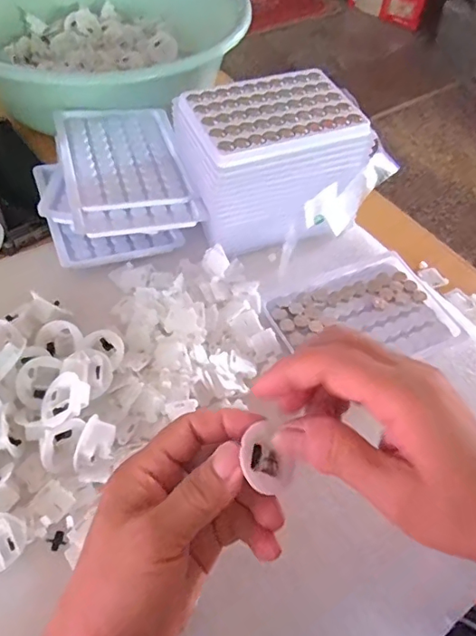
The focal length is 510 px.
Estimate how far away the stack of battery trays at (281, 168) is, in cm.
39.7
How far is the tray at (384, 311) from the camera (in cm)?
38.0
